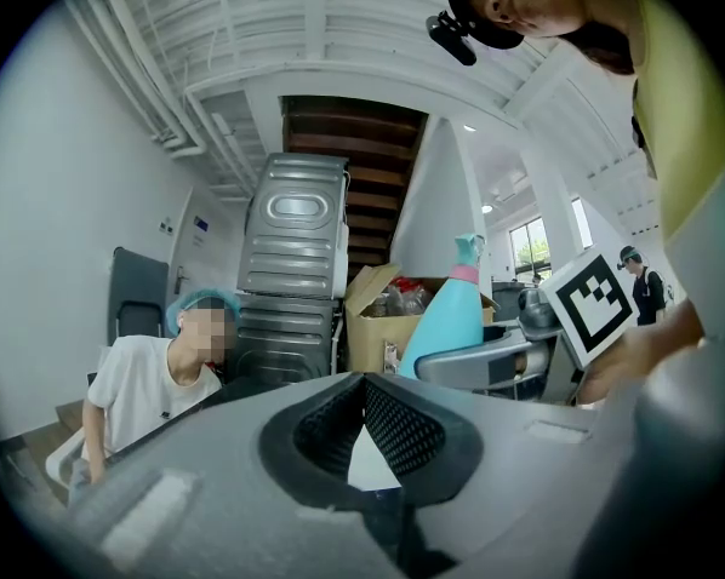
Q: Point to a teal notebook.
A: I don't see any teal notebook in this image.
